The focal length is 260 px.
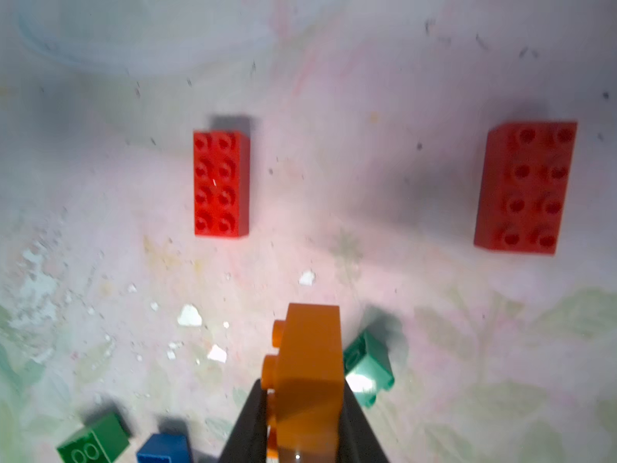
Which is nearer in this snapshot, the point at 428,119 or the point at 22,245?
the point at 428,119

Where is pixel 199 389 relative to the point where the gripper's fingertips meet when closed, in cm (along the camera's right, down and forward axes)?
(-8.6, 6.8, 11.2)

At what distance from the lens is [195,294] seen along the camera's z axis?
0.198 meters

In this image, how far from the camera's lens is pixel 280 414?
74mm

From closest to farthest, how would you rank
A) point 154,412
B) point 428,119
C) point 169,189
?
1. point 428,119
2. point 169,189
3. point 154,412

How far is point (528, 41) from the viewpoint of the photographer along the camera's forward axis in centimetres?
15.4

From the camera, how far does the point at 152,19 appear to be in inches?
7.19

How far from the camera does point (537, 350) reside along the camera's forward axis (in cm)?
16.9

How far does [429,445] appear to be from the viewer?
184mm

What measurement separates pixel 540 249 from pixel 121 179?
27.8 cm

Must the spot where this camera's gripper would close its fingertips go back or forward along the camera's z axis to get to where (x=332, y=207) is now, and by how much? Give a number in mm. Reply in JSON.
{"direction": "forward", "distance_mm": 84}

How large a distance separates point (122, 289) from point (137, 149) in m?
0.107

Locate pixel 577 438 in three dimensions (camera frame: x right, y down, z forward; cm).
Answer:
(17.0, 12.2, 17.0)

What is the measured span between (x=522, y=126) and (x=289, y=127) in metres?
0.127

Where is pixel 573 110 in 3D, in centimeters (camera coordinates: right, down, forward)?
(14.6, -6.3, 15.5)

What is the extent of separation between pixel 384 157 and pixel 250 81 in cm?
10.2

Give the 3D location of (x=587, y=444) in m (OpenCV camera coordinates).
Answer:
(0.175, 0.126, 0.170)

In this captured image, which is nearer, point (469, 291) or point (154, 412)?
point (469, 291)

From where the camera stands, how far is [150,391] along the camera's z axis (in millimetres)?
213

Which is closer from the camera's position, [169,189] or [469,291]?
[469,291]

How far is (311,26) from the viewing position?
16.9cm

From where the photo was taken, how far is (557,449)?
0.565 ft

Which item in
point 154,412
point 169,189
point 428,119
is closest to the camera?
point 428,119

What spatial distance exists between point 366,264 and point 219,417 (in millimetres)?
167

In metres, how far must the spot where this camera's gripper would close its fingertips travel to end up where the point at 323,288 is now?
0.093

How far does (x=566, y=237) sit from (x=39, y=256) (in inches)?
15.45

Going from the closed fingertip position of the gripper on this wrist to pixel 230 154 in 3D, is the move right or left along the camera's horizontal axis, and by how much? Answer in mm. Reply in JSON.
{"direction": "left", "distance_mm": 45}
